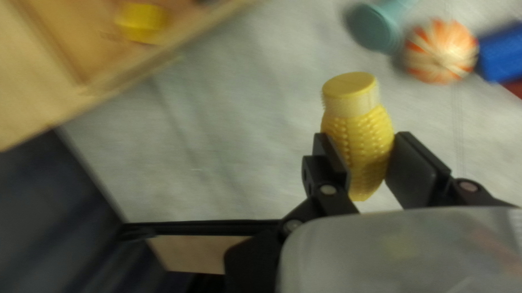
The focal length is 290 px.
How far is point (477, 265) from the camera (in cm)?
6.7
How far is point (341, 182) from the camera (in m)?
0.12
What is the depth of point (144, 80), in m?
0.41
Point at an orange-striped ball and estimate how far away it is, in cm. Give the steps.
Position in the image: (441, 48)
Endpoints: (439, 84), (443, 21)
Span in pixels = sqrt((443 - 439)^2 + (84 - 21)^2) = 63 px
Actual span ≈ 5.5 cm
Distance = focal length * actual span / span in pixels = 290 * 5.5 / 63 = 25.3 cm
